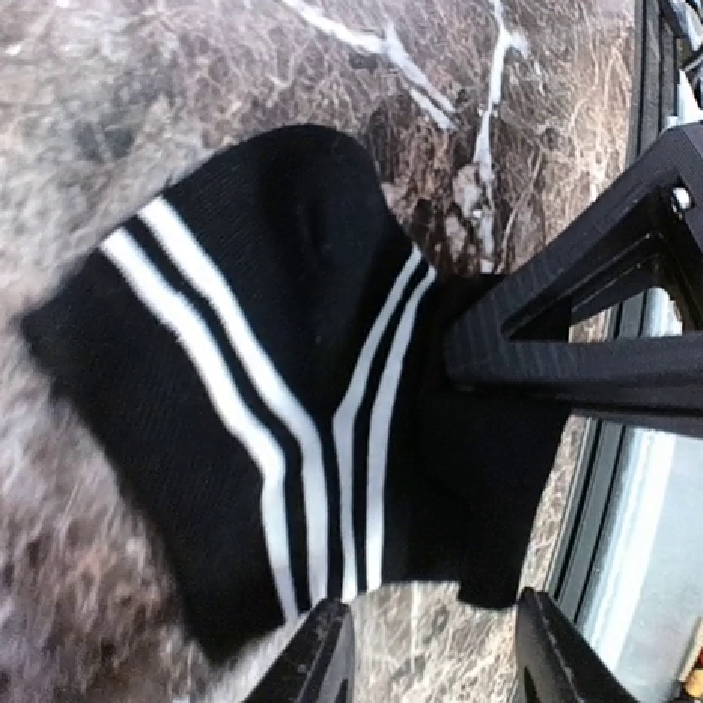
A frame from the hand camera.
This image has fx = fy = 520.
1. Is the sock near (244, 342) less than 0.1 metres from where the fingers end?
[1] Yes
[2] No
1
